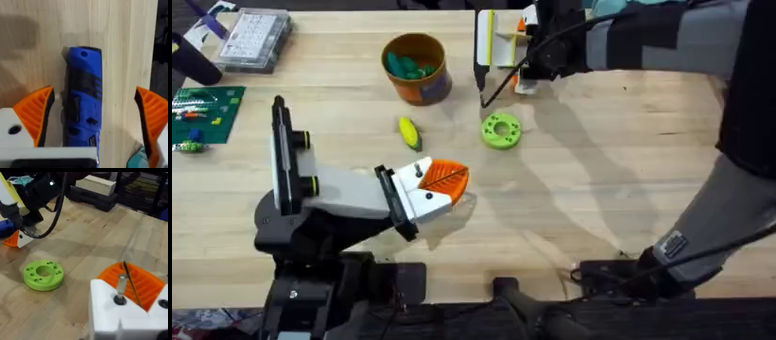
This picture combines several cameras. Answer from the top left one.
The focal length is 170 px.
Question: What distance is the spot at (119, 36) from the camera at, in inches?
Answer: roughly 10.3 inches

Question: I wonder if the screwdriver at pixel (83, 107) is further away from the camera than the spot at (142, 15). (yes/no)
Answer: no

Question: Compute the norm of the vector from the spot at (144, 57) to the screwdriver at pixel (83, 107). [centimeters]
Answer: roughly 19.2 centimeters

